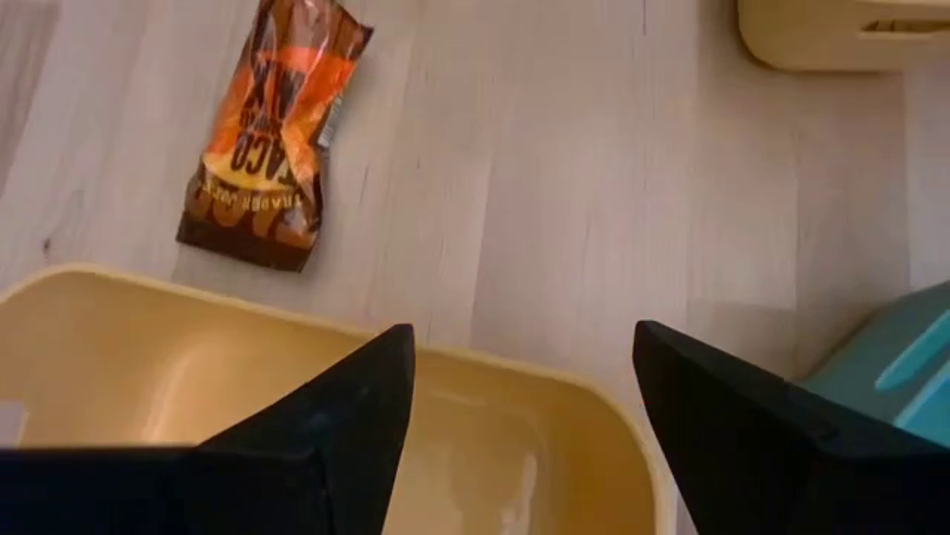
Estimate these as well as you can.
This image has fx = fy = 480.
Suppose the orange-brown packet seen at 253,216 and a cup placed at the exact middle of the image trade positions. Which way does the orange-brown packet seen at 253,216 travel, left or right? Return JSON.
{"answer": "right"}
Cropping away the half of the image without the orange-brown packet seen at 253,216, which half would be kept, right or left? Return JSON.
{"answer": "left"}
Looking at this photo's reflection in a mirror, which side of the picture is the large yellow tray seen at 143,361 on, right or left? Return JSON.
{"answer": "right"}
